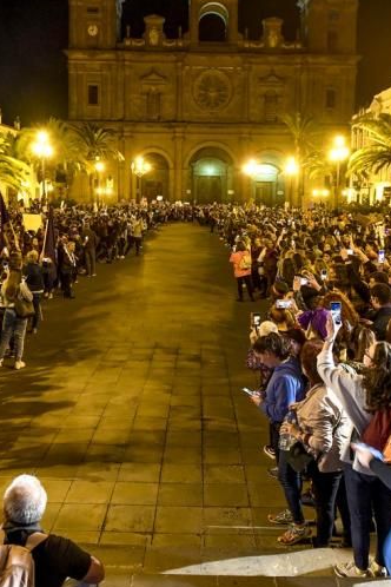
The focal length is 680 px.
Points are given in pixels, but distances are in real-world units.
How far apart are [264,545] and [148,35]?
63.7m

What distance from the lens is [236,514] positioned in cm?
577

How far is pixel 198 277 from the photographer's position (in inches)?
847

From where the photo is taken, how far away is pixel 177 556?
466 cm

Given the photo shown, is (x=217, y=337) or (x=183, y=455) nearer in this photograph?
(x=183, y=455)

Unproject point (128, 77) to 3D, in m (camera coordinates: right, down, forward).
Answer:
(-6.23, -20.23, 62.93)

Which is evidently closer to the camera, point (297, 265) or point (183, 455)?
point (183, 455)

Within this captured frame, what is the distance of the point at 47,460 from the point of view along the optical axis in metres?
6.84

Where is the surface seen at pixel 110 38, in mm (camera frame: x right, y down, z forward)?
(-7908, -23596, 61996)

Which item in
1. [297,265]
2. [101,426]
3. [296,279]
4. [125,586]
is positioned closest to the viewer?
[125,586]

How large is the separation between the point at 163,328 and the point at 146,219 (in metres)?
27.7

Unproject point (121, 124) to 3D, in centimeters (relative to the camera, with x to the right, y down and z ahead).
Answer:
(-683, -1568, 6264)

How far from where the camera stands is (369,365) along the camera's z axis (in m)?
4.32

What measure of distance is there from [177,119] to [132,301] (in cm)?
4938

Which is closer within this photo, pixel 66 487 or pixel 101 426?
pixel 66 487

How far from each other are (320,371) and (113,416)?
14.2ft

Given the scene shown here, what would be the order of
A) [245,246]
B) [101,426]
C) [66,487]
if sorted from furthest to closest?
1. [245,246]
2. [101,426]
3. [66,487]

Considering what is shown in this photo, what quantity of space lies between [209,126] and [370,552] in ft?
200

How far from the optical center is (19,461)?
268 inches

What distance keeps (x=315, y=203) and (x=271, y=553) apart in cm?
4215

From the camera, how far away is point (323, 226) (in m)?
24.7

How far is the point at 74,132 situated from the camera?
5384 cm

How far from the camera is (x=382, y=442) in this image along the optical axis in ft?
13.0
